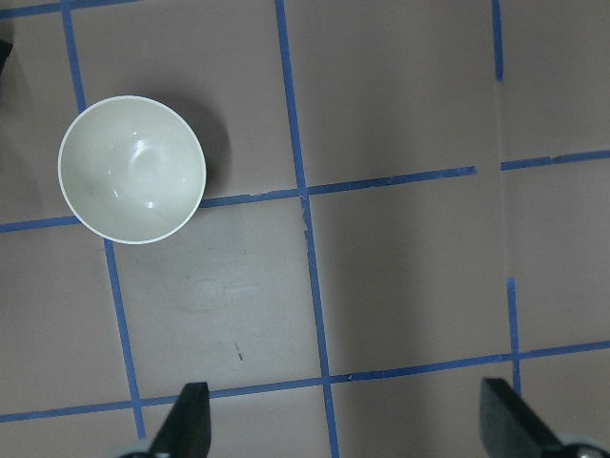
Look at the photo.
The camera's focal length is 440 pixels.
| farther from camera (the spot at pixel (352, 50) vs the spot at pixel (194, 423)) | the spot at pixel (352, 50) |
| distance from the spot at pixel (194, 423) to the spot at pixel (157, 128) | 42.5 cm |
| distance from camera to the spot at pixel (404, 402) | 56.3 cm |
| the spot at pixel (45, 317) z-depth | 54.2 cm |
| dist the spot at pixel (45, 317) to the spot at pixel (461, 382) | 52.5 cm |
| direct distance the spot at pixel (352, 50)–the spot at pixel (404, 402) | 43.5 cm |
